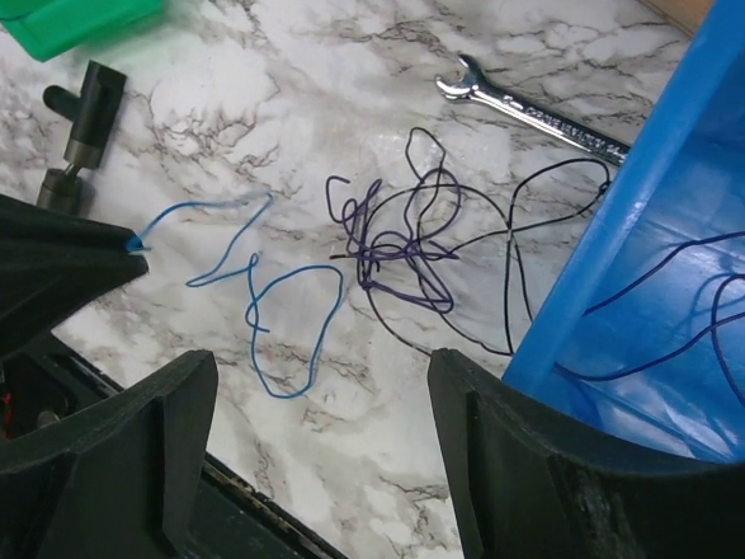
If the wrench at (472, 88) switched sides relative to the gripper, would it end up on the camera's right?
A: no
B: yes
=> A
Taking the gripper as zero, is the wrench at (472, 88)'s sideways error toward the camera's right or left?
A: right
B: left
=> A
